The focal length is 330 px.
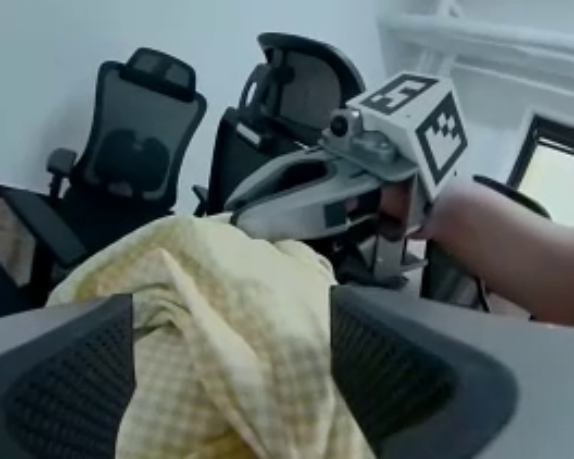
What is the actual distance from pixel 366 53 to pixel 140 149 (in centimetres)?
194.3

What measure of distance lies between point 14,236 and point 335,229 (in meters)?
1.723

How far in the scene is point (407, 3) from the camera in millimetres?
2318

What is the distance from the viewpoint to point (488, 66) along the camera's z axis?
2.103 metres

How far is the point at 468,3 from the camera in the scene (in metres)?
2.036

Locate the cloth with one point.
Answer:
(235, 431)

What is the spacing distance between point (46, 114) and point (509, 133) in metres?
2.879

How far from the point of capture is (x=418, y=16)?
78.91 inches

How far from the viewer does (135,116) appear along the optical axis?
1.242m

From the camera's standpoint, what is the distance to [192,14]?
145.0 centimetres

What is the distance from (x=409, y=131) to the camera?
20.8cm

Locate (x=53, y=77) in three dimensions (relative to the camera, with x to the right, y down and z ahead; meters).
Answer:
(-1.135, -0.691, 1.218)

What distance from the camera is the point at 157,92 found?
1.262 meters

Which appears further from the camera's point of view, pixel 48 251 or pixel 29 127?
pixel 29 127

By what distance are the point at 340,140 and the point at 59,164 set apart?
0.941 meters

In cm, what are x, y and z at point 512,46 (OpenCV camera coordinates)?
(143.3, -100.4, 165.7)

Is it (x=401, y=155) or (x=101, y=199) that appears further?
(x=101, y=199)

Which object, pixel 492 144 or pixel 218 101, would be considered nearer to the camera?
pixel 218 101
